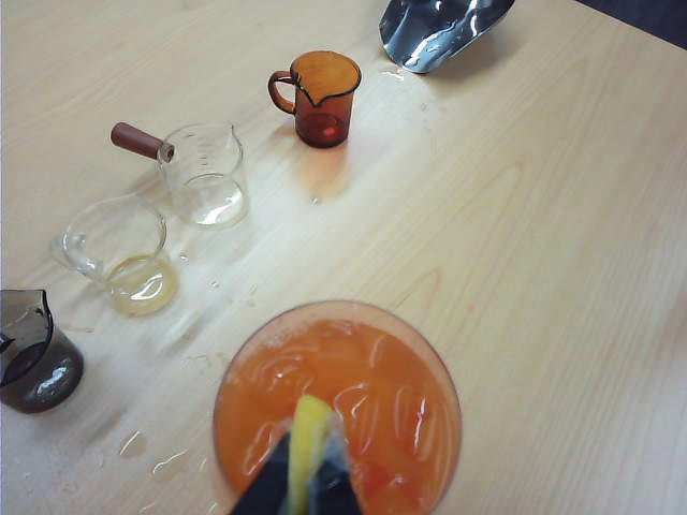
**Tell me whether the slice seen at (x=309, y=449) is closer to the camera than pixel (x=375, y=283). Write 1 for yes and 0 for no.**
1

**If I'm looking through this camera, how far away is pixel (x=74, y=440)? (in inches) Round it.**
12 inches

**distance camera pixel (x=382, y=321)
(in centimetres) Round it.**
36 centimetres

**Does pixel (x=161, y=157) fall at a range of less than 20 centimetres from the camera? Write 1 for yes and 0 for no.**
0

